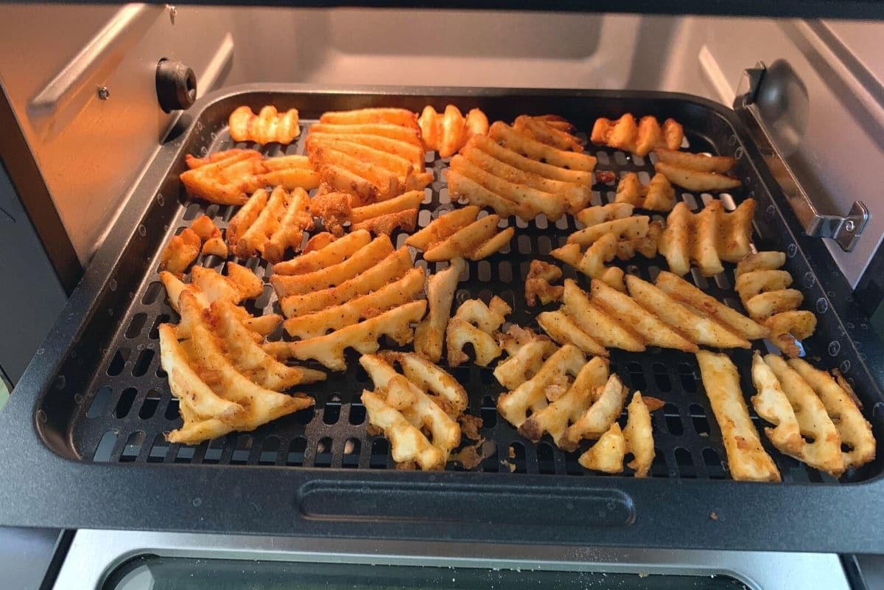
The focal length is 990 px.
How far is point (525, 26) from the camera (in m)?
0.495
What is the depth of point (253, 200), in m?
0.384
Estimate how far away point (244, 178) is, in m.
0.399
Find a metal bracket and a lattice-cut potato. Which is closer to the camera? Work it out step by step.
Metal bracket: pixel (785, 173), depth ≈ 38.2 cm
Lattice-cut potato: pixel (734, 420), depth ≈ 31.0 cm
Compare the depths: 31.0 < 38.2
Closer: lattice-cut potato
